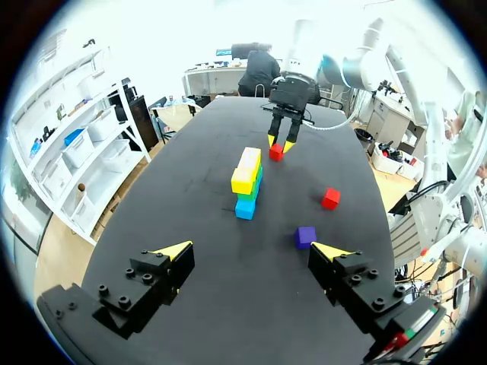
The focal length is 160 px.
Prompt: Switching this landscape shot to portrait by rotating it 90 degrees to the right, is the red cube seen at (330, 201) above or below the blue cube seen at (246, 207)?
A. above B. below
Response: B

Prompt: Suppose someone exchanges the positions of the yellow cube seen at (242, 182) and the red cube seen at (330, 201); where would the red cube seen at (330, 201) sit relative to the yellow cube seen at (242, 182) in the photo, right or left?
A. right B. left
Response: B

